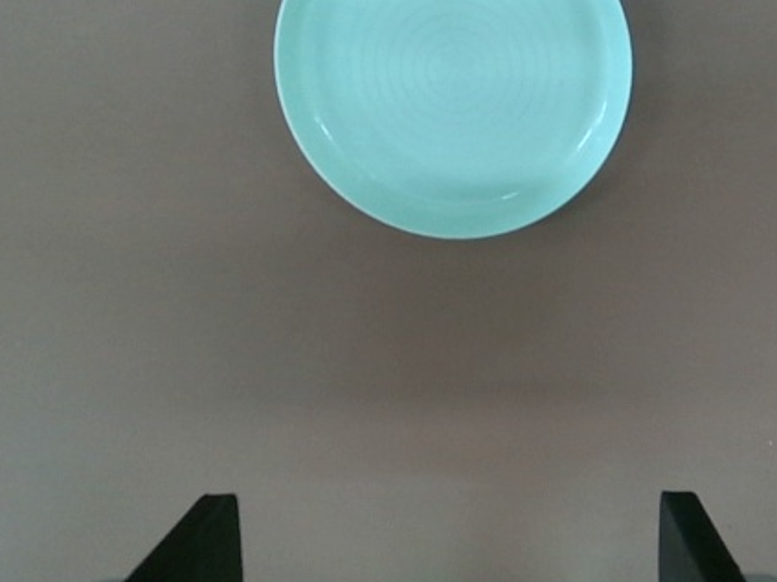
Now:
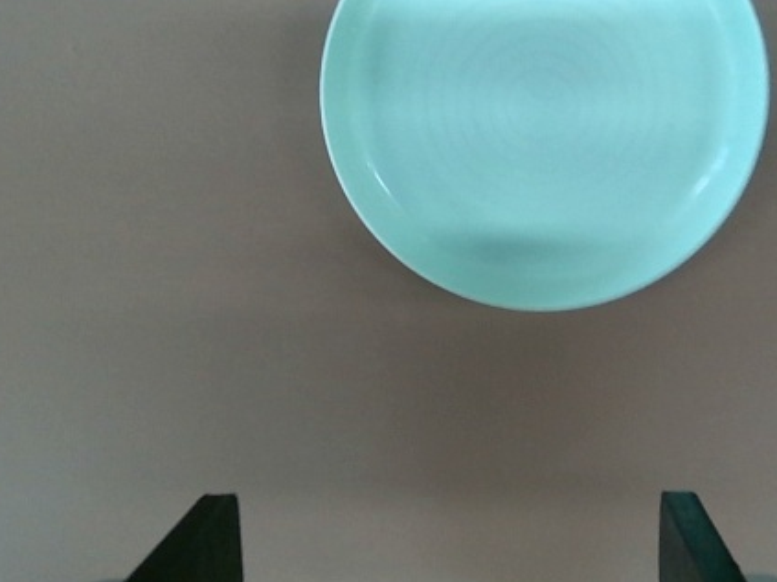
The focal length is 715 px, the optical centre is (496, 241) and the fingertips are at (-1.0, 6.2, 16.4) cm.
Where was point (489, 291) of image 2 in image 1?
[426, 224]
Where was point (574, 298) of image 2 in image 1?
[495, 226]
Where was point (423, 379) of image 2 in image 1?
[379, 302]
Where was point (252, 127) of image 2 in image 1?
[221, 96]
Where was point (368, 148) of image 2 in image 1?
[317, 109]
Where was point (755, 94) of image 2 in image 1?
[624, 56]
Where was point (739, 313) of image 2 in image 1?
[631, 233]
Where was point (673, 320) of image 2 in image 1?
[579, 241]
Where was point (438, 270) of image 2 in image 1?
[382, 210]
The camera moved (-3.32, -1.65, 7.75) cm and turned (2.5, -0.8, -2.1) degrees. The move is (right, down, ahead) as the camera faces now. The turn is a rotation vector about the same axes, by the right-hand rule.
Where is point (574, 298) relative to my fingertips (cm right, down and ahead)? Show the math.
Same point in image 1: (495, 226)
Lens distortion: small
With the camera's turn undone = (495, 226) rotated by (-2.5, 0.8, 2.1) degrees = (505, 257)
Shift in x = 505 - 574 = -69 px
Pixels from centre = 505 - 496 = 9 px
Depth = (focal length * move right - pixels from centre * move ahead) / shift = (715 * (-3.32) - 9 * 7.75) / (-69) = (-2373.8 - 69.75) / (-69) = -2443.55 / (-69) = 35.4 cm
Right of the camera = (x - centre x) * depth / focal length = (574 - 496) * 35.4 / 715 = 3.9 cm
Down from the camera = (y - centre y) * depth / focal length = (298 - 241) * 35.4 / 715 = 2.8 cm
From the fingertips = (right, down, depth) - fingertips = (3.9, 2.8, 35.4) - (-1.0, 6.2, 16.4) = (4.9, -3.4, 19.0) cm
Between the fingers? no
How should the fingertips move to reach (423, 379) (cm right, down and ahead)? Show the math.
Same point in image 1: (379, 302)
Lens distortion: small
With the camera's turn undone = (379, 302) rotated by (-2.5, 0.8, 2.1) degrees = (386, 329)
Shift in y = 329 - 379 = -50 px
Pixels from centre = 329 - 241 = 88 px
Depth = (focal length * move down - pixels from centre * move ahead) / shift = (715 * (-1.65) - 88 * 7.75) / (-50) = (-1179.75 - 682) / (-50) = -1861.75 / (-50) = 37.2 cm
Right of the camera = (x - centre x) * depth / focal length = (423 - 496) * 37.2 / 715 = -3.8 cm
Down from the camera = (y - centre y) * depth / focal length = (379 - 241) * 37.2 / 715 = 7.2 cm
From the fingertips = (right, down, depth) - fingertips = (-3.8, 7.2, 37.2) - (-1.0, 6.2, 16.4) = (-2.8, 1.0, 20.8) cm
Between the fingers? no
